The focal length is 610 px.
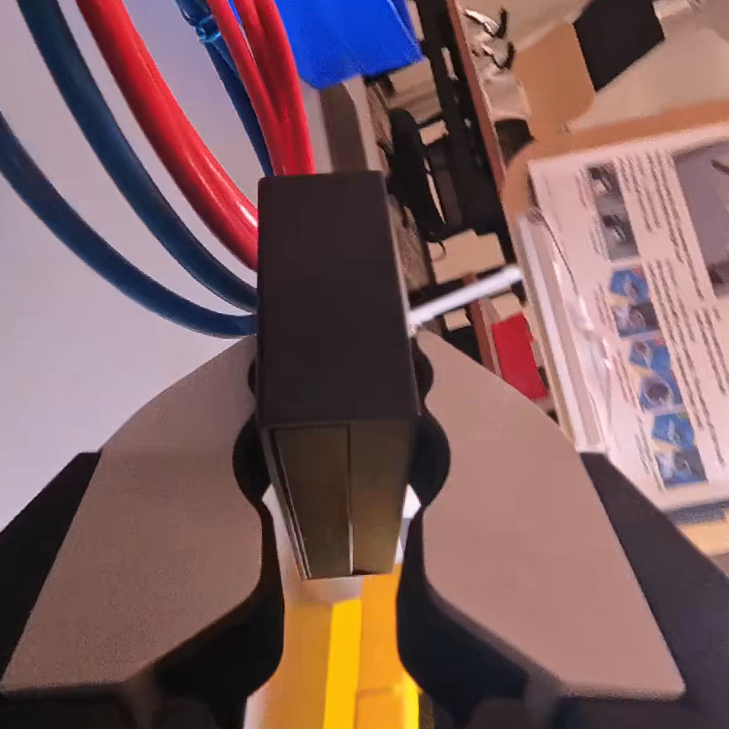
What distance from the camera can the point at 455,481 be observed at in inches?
3.48

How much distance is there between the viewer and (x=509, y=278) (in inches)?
21.02

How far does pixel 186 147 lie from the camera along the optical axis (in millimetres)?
114

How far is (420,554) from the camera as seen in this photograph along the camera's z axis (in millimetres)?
77

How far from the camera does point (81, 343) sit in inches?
8.42

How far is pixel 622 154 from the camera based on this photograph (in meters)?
0.508

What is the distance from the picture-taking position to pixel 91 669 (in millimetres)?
62

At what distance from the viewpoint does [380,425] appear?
0.286 ft
